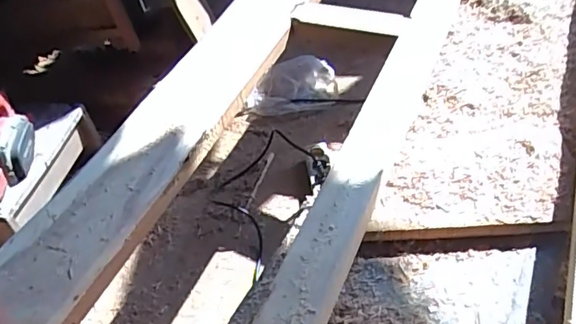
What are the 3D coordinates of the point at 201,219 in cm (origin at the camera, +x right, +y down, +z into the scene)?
(-20.9, 14.0, 125.8)

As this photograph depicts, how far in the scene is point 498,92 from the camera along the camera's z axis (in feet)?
2.247

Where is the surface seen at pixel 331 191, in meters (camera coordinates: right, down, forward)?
(0.043, 0.029, 0.515)

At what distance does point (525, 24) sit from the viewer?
2.558 feet

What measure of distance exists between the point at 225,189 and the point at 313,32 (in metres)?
0.631

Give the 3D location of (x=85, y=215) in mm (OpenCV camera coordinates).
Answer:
(-208, 55, 532)

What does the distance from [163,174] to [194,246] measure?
2.256ft

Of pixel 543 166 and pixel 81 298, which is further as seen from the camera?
pixel 543 166

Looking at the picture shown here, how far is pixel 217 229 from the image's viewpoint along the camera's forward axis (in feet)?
4.020

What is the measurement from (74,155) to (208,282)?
531mm

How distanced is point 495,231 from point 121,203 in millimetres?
382

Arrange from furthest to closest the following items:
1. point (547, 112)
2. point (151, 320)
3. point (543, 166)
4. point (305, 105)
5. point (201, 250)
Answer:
1. point (305, 105)
2. point (201, 250)
3. point (151, 320)
4. point (547, 112)
5. point (543, 166)

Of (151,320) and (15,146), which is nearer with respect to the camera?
(151,320)

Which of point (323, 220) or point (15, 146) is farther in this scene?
point (15, 146)

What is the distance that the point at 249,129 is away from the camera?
147.5 cm

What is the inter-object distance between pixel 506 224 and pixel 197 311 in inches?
28.79

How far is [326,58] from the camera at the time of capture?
1.542m

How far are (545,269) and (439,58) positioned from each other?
336 mm

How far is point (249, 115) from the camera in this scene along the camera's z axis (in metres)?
1.503

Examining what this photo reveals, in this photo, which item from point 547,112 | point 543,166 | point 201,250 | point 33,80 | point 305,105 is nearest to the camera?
point 543,166

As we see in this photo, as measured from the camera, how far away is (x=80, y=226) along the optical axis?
1.712ft

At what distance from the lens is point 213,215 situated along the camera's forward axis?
4.096 ft

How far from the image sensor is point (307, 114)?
1.482 meters
